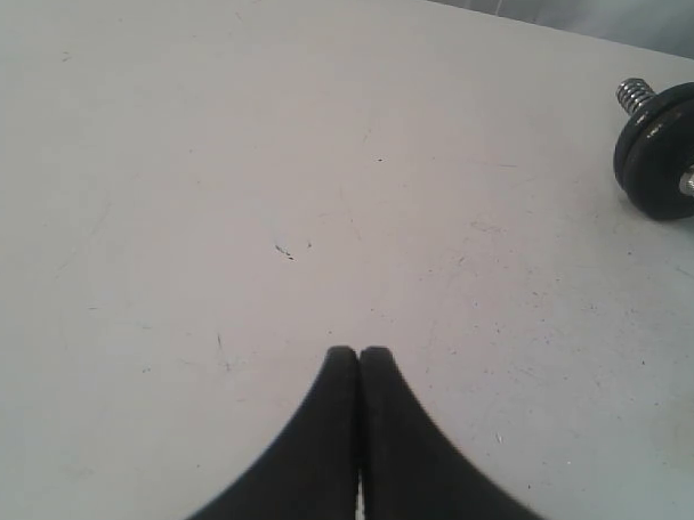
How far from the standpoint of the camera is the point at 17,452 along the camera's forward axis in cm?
20.9

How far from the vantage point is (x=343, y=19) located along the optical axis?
22.34 inches

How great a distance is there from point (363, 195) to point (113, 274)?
0.517ft

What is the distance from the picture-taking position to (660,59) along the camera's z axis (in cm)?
65.8

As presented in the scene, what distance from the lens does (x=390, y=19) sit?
1.945 ft

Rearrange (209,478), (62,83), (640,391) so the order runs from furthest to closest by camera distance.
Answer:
1. (62,83)
2. (640,391)
3. (209,478)

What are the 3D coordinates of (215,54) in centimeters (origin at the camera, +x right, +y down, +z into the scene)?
(-10.9, -17.0, 46.1)

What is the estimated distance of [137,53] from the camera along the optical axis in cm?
43.6

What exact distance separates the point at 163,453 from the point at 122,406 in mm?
27

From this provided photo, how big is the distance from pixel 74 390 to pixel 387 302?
149 mm

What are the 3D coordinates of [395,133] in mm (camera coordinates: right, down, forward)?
(37, -96, 425)

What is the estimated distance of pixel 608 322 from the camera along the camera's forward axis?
32.0cm

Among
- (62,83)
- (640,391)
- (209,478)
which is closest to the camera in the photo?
(209,478)

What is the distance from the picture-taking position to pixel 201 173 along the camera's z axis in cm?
34.3

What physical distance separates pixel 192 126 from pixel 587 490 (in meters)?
0.310

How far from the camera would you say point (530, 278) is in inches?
13.12

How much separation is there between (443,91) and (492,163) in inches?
4.27

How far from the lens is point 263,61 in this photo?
0.469 m

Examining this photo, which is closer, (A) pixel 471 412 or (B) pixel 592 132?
(A) pixel 471 412

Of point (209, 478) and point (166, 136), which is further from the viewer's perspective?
point (166, 136)

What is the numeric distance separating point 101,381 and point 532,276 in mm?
237

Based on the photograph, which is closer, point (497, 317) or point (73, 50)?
point (497, 317)

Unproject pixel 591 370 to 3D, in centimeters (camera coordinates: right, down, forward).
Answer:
(12.5, 5.6, 29.1)
